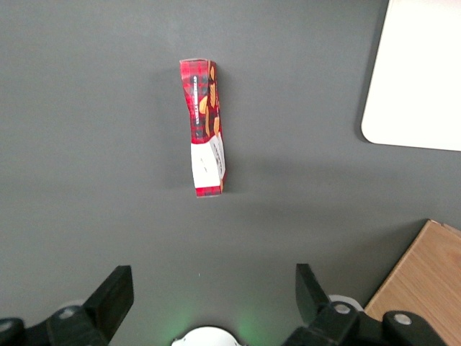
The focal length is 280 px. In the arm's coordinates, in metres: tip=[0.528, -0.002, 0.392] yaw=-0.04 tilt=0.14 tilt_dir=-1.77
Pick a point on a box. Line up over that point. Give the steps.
Box: at (199, 78)
Where the gripper would land: (229, 143)
Gap right in the image ≈ -0.041 m
Gap up in the image ≈ 0.114 m
Image right, in the arm's axes = (cos(yaw), sin(yaw)) = (cos(-0.04), sin(-0.04)) = (0.999, -0.040)
Image up, in the arm's axes = (-sin(yaw), cos(yaw)) = (0.040, 0.999)
Move = gap right * image right + gap up * image up = -0.041 * (0.999, -0.040) + 0.114 * (0.040, 0.999) = (-0.036, 0.116) m
Goal = tip + move = (0.528, -0.002) + (-0.036, 0.116) = (0.492, 0.114) m
Distance to move = sqrt((-0.036)^2 + 0.116^2) = 0.121 m
Already lined up (within 0.02 m)? 0.121 >= 0.02, so no
